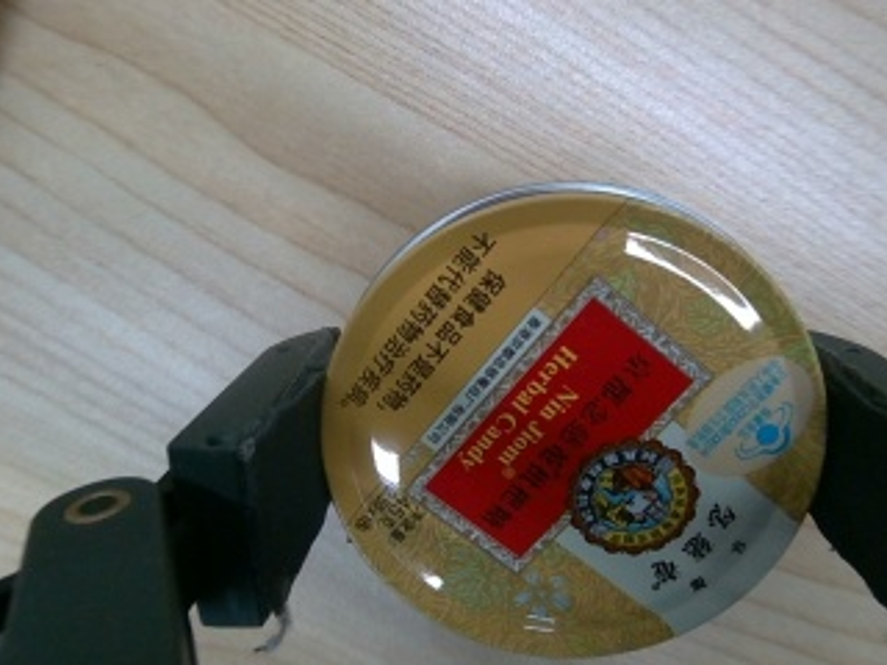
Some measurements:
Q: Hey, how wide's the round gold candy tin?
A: 6.6 cm
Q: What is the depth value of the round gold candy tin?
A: 7.9 cm
